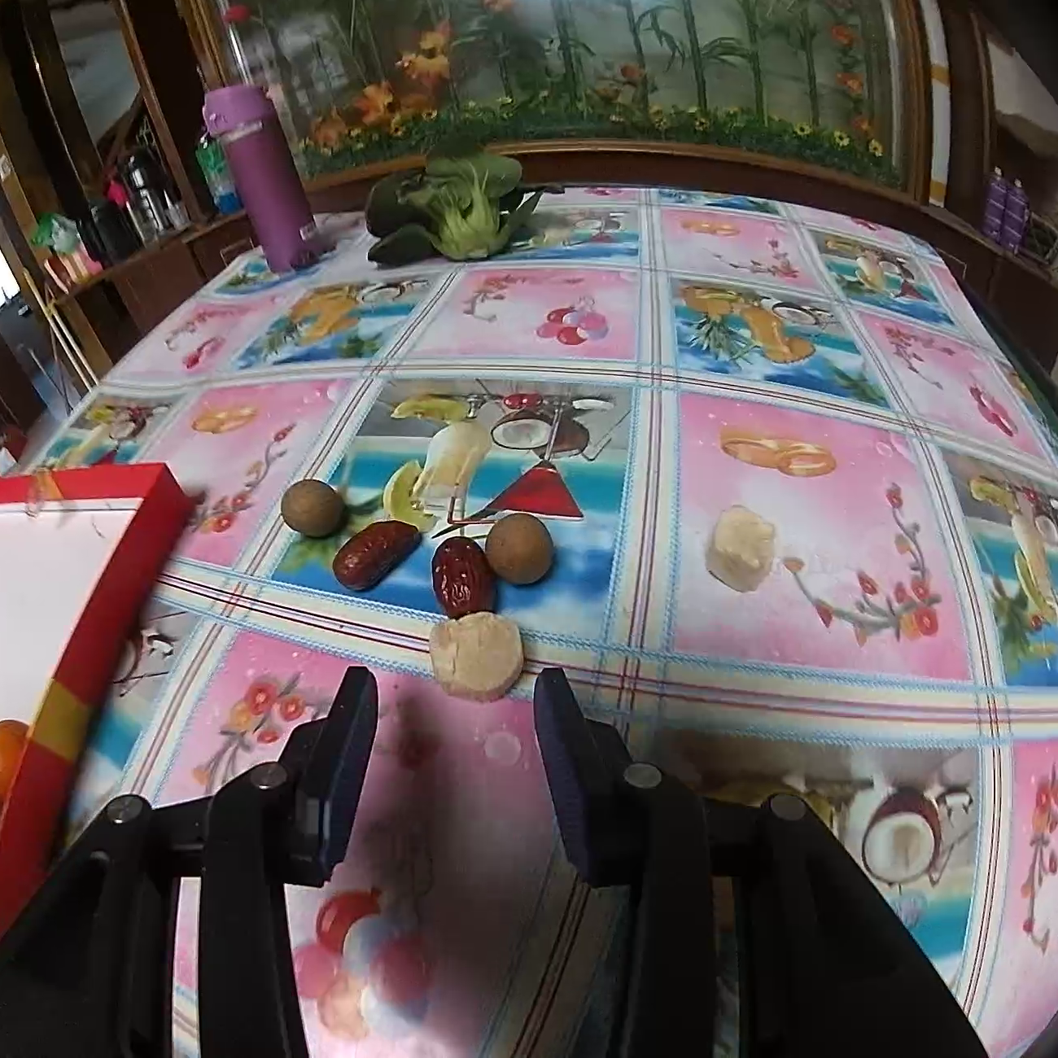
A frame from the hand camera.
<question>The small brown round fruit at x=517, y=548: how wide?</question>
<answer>About 0.8 inches, judging by the image.</answer>
